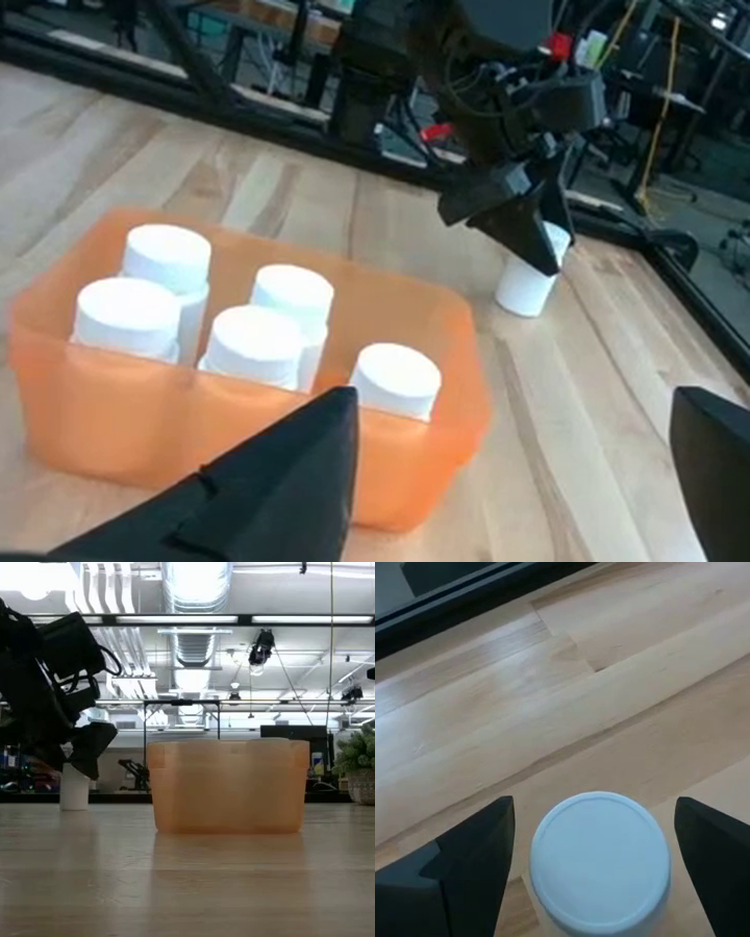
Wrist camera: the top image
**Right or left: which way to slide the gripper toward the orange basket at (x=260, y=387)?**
Left, I think.

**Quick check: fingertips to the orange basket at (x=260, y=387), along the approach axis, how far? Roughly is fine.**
Estimated 5 inches.

